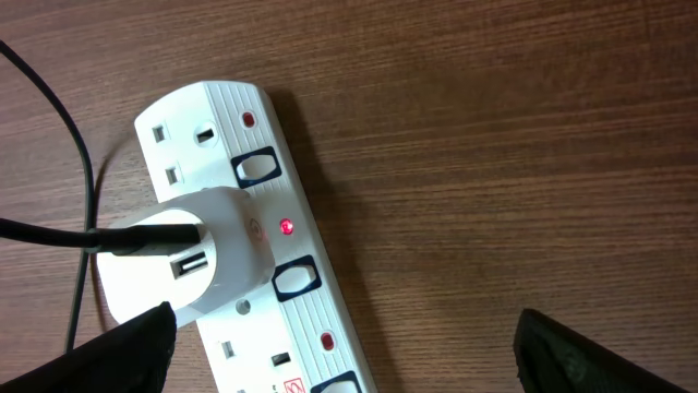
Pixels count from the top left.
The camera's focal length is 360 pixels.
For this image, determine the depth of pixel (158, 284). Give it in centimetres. 13.0 cm
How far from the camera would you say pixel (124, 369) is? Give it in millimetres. 74 mm
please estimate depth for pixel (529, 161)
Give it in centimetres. 16.0 cm
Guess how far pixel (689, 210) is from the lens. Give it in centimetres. 14.7 cm
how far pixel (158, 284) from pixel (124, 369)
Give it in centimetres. 6.1 cm
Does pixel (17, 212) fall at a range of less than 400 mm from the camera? yes
